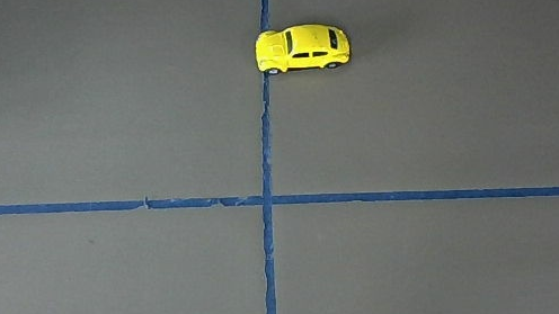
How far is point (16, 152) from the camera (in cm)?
84.4
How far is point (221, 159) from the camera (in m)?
0.851
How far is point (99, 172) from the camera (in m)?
0.840
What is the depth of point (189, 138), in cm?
85.9
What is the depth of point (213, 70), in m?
0.891
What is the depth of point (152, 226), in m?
0.816
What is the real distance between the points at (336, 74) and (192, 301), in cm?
29.7
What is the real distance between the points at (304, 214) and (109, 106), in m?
0.252
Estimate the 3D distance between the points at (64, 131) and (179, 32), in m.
0.173
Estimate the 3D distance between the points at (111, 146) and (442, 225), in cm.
36.8
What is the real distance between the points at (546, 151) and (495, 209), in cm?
9.5
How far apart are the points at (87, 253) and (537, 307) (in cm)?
46.8
